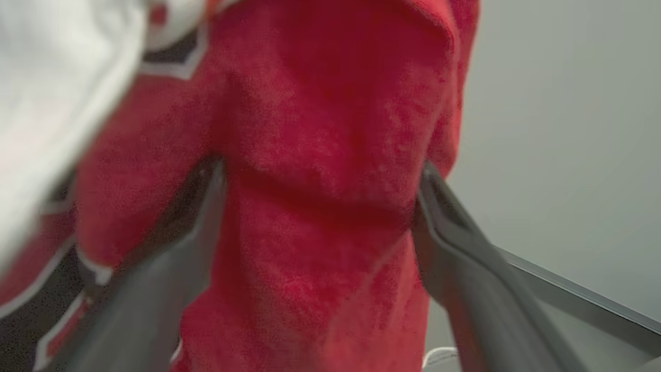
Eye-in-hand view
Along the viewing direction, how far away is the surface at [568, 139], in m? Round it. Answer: 0.55 meters, roughly.
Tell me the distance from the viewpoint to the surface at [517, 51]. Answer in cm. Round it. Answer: 51 centimeters.
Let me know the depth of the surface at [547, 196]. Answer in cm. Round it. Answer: It's about 60 centimeters away.
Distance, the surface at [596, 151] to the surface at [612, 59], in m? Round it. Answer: About 0.11 meters, straight-line.
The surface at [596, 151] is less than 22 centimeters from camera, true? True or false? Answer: False.
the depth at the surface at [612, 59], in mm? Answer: Somewhere near 481 millimeters.
